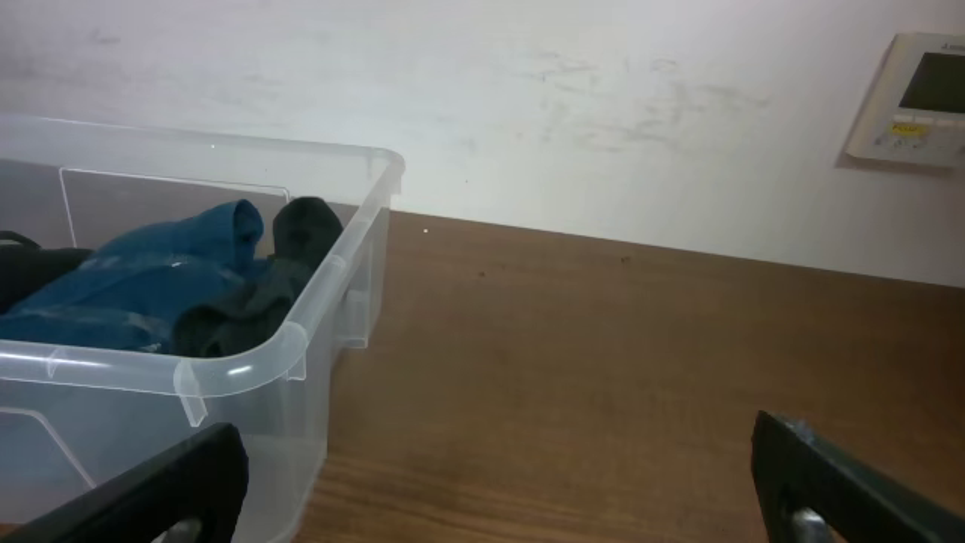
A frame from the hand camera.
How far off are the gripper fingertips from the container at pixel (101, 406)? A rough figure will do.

17 cm, roughly.

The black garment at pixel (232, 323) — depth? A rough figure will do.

Roughly 24 cm from the viewpoint.

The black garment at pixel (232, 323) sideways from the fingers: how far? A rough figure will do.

That's 12 cm left.

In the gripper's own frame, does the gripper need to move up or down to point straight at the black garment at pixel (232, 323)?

Shift down.

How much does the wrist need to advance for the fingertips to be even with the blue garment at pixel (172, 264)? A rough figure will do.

Looks like 23 cm.

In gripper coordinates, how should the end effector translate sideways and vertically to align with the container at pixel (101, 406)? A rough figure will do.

To center the container at pixel (101, 406) on the tool axis, the gripper moves 14 cm left and 5 cm down.

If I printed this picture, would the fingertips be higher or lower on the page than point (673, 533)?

The fingertips are higher in the picture.

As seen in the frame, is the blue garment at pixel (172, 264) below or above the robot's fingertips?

The blue garment at pixel (172, 264) appears above the robot's fingertips in the frame.

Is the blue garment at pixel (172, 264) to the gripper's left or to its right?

From what I can see, left.

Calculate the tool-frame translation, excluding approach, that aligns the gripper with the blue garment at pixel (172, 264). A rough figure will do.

The gripper should go 21 cm left and 6 cm down.

